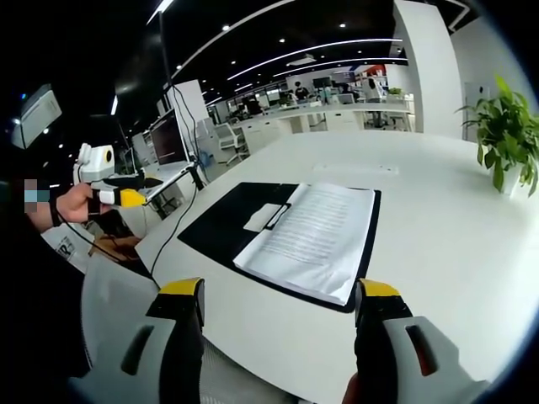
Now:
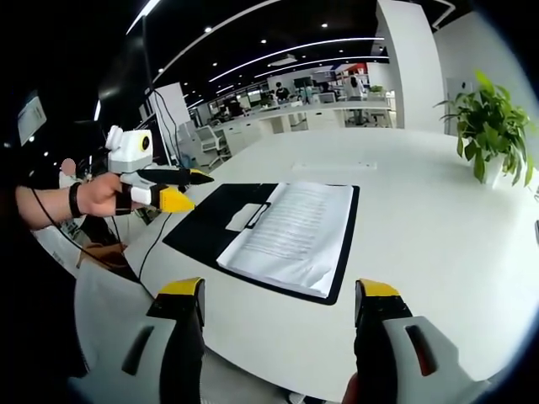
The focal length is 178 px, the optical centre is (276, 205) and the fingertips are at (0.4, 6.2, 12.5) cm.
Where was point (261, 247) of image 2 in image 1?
[280, 249]
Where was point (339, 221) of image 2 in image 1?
[361, 227]
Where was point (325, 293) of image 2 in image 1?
[344, 300]
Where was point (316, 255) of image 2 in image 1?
[336, 261]
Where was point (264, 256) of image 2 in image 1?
[283, 259]
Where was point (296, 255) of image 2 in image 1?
[317, 260]
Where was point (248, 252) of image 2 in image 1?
[267, 254]
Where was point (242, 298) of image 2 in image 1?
[258, 301]
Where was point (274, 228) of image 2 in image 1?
[294, 230]
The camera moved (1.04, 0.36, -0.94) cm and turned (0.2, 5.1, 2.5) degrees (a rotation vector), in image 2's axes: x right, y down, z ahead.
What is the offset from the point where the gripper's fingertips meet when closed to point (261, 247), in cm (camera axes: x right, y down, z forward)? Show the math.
Same point in image 1: (280, 249)
Lens distortion: small
With the camera's turn undone = (280, 249) rotated by (-0.2, -5.1, -2.5) degrees = (266, 250)
Shift in x = 266 - 261 = 5 px, too small to triangulate
Depth by eye: about 32.6 cm
Right of the camera = (x - centre x) * depth / focal length = (261 - 276) * 32.6 / 178 = -2.7 cm
Down from the camera = (y - centre y) * depth / focal length = (247 - 205) * 32.6 / 178 = 7.7 cm
From the fingertips = (right, down, depth) - fingertips = (-2.7, 7.7, 32.6) - (0.4, 6.2, 12.5) = (-3.1, 1.5, 20.1) cm
Between the fingers? no
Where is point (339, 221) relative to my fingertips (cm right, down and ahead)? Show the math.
Same point in image 1: (361, 227)
Lens distortion: small
With the camera's turn undone = (361, 227) rotated by (-0.2, -5.1, -2.5) degrees = (343, 224)
Shift in x = 343 - 339 = 4 px, too small to triangulate
Depth by eye: about 33.6 cm
Right of the camera: about 12.6 cm
Down from the camera: about 3.2 cm
From the fingertips = (right, down, depth) - fingertips = (12.6, 3.2, 33.6) - (0.4, 6.2, 12.5) = (12.2, -3.0, 21.1) cm
Between the fingers? no
